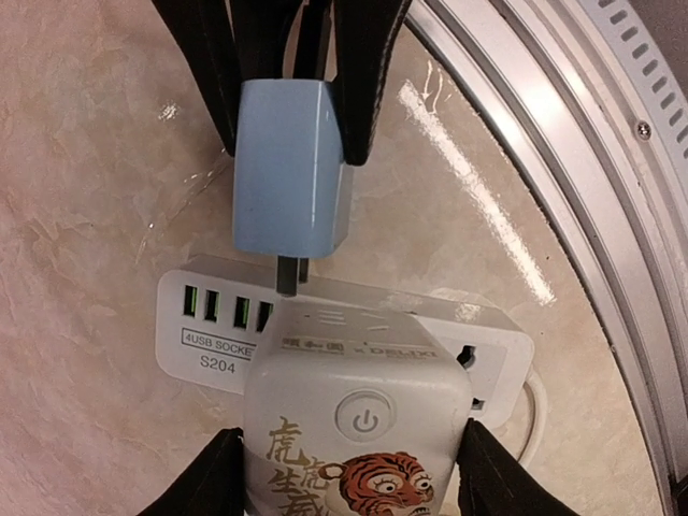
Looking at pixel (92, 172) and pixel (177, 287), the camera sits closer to pixel (177, 287).
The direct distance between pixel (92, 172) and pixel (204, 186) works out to 6.6 cm.
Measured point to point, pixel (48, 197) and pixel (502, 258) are 24.0 cm apart.
